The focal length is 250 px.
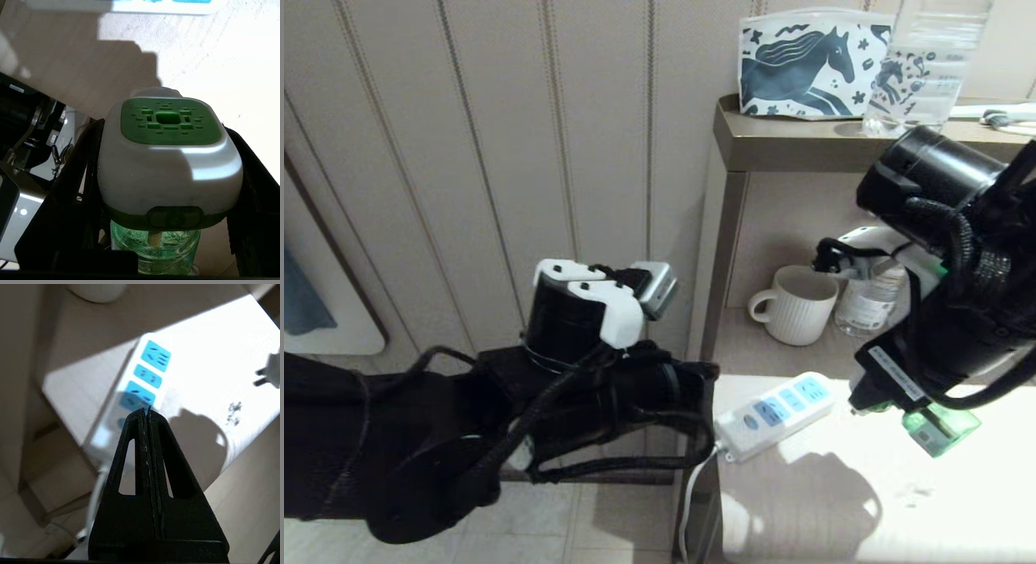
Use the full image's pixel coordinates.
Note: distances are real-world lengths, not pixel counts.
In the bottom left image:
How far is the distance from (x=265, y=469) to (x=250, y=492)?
0.19m

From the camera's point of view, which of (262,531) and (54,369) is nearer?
(54,369)

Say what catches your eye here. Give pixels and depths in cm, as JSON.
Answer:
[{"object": "strip", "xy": [145, 377], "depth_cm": 35.0}]

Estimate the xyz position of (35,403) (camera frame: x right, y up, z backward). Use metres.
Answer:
(-0.156, 0.031, -0.367)

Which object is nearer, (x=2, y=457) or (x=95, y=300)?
(x=95, y=300)

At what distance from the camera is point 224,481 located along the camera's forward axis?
1291 millimetres

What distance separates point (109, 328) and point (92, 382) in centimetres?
9.9

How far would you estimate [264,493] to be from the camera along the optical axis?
1386mm

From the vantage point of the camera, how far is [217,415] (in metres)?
0.40

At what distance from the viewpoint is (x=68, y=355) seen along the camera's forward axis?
1.016 feet

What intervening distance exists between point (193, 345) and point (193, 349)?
1.1cm

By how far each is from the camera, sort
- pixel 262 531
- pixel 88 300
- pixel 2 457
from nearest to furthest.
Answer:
pixel 88 300
pixel 2 457
pixel 262 531

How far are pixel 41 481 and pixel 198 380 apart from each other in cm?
75.5

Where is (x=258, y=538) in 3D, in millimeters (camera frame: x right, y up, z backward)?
(579, -565, -1265)

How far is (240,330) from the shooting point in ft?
1.71

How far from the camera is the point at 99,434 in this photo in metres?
0.29

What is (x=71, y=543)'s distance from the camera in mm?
898

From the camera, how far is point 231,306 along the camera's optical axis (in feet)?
1.77
